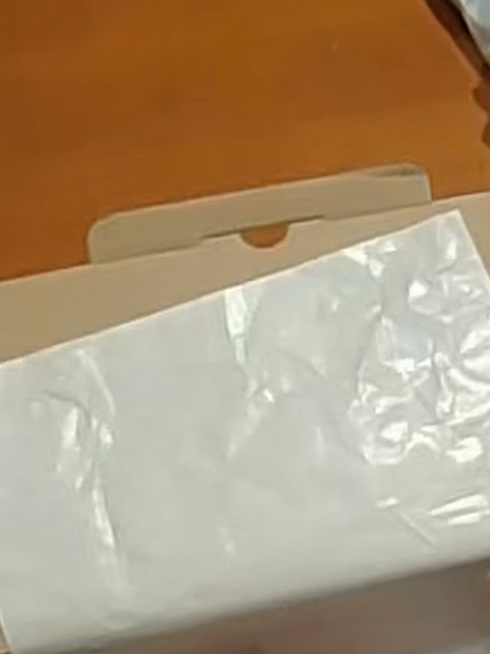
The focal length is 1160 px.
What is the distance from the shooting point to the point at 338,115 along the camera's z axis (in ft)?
2.110

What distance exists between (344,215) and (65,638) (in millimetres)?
193

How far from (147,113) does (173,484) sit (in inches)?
11.28

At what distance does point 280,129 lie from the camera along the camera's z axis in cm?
64.6

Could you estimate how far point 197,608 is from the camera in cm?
41.3

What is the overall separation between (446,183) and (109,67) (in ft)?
0.667

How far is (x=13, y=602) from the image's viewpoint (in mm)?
413

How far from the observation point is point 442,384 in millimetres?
433

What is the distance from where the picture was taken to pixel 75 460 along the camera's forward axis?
434 millimetres

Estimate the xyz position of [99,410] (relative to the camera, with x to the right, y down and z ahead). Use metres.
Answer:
(-0.054, 0.031, 0.439)

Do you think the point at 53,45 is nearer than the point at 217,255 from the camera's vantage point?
No

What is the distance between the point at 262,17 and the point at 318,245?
0.255m

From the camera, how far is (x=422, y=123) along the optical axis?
24.73 inches

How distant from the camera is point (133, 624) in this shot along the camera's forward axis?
0.412m

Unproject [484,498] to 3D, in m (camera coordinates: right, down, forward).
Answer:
(0.088, 0.063, 0.416)

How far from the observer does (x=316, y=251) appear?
46.5 cm

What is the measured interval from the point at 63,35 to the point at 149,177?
104mm

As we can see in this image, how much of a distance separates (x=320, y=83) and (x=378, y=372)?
26.5cm

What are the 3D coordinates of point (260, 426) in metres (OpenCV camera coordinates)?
(0.006, 0.037, 0.433)

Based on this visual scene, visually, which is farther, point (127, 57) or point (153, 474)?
point (127, 57)
